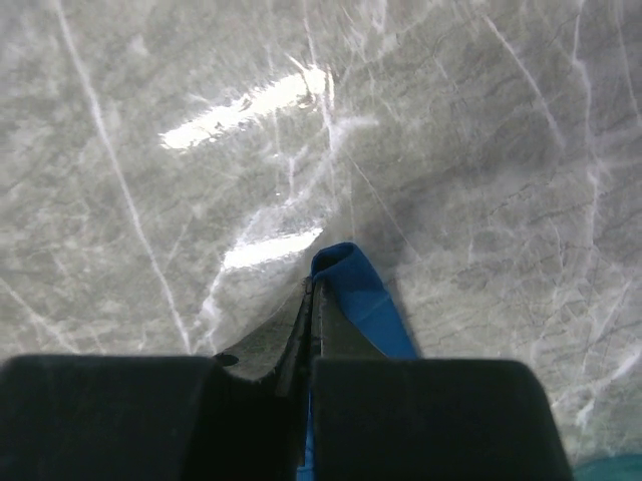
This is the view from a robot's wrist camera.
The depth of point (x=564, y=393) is 207 mm.
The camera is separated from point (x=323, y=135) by 172 mm.
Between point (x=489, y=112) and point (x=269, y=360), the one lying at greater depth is point (x=489, y=112).
